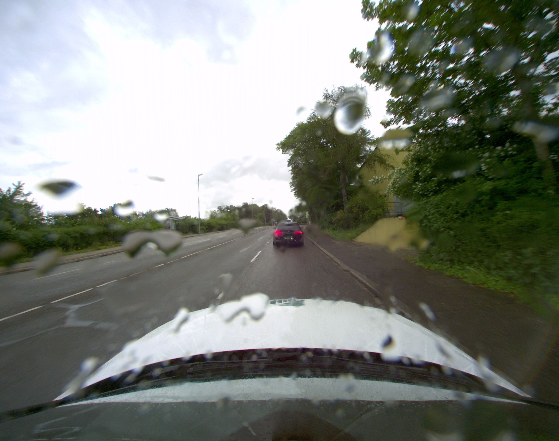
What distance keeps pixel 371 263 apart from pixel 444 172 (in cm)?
347

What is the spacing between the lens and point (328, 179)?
19.6 metres

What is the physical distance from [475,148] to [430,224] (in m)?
2.35

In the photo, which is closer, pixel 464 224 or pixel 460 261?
pixel 464 224

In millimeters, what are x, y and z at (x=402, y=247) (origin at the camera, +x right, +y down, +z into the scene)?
(5901, 1292, 9979)

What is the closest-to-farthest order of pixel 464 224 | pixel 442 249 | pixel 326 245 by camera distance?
1. pixel 464 224
2. pixel 442 249
3. pixel 326 245

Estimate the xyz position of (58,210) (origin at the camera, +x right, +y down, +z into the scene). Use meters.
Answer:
(-62.55, -2.82, 61.53)

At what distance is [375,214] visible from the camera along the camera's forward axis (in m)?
14.9

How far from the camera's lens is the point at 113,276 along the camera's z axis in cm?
647

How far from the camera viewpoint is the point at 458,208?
16.0 feet

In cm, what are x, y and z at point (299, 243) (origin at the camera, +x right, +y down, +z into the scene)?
(112, 125, 1188)

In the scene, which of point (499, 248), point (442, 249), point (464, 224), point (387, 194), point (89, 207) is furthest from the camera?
point (89, 207)

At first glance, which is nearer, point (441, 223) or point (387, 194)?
point (441, 223)

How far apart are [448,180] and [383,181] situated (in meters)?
2.03

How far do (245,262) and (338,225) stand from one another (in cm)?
1324

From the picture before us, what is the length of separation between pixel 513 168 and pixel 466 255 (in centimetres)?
219

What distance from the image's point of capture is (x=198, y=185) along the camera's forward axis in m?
36.9

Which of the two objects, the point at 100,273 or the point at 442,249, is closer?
the point at 442,249

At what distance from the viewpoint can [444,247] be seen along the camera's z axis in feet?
16.7

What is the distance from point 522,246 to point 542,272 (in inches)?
17.6

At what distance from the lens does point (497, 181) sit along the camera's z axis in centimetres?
533

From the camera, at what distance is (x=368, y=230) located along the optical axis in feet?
46.6

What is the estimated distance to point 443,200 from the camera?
5.66m
